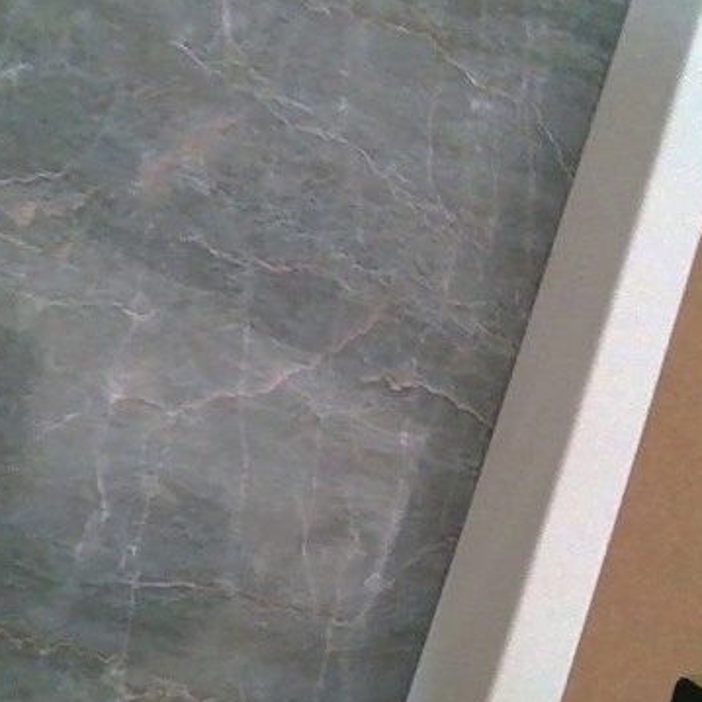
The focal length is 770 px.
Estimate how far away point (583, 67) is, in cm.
18.5
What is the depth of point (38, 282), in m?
0.138
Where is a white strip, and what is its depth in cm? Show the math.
Pixel: (491, 675)
Edge pixels: (502, 410), (634, 453)
Size in the image = √((634 − 502)² + (453 − 410)²) = 139 px
Actual size ≈ 3.0 cm
Distance = focal length × actual size / size in the image = 770 × 3.0 / 139 = 16.6 cm
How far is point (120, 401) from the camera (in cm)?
14.5
